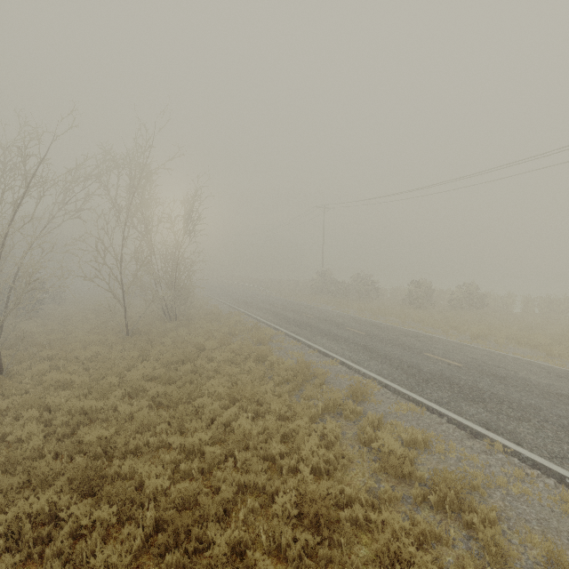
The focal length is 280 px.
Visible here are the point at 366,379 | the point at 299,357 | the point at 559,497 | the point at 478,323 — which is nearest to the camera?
the point at 559,497

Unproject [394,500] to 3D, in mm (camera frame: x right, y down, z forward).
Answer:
(2117, 4156, 5484)

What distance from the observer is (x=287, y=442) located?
7582 millimetres

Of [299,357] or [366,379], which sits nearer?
[366,379]

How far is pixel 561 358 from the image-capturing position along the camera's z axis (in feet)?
42.6

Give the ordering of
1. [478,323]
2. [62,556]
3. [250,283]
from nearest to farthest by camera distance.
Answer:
[62,556]
[478,323]
[250,283]

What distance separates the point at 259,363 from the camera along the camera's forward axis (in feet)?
43.1

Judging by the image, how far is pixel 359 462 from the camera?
21.5ft

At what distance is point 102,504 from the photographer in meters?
4.95

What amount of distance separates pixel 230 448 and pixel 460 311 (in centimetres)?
2269

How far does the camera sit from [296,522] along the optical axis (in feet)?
16.4

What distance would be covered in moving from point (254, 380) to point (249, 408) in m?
2.36

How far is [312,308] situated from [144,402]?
1887 centimetres

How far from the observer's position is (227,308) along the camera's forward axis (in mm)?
29172

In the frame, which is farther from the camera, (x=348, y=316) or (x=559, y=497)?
(x=348, y=316)

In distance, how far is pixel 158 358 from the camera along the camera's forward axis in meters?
13.8

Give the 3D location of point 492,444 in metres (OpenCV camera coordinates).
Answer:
(5.08, 3.90, 6.96)

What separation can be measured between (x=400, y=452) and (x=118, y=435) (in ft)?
23.6

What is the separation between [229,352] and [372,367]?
6.63 metres

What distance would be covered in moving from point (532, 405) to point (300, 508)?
768 cm

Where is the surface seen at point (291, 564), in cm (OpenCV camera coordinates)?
(10, 432, 438)

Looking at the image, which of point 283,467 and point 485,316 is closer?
point 283,467
